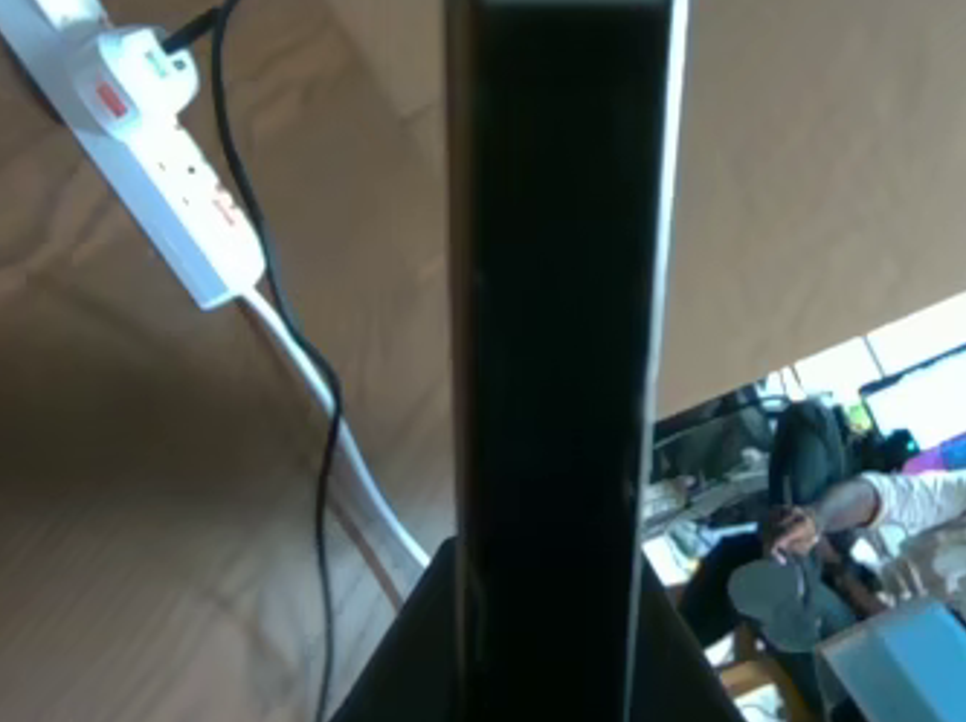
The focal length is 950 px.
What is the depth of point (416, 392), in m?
0.718
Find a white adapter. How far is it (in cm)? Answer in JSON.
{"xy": [114, 82], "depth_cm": 46.4}
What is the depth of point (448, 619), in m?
0.075
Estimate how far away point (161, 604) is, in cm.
41.2
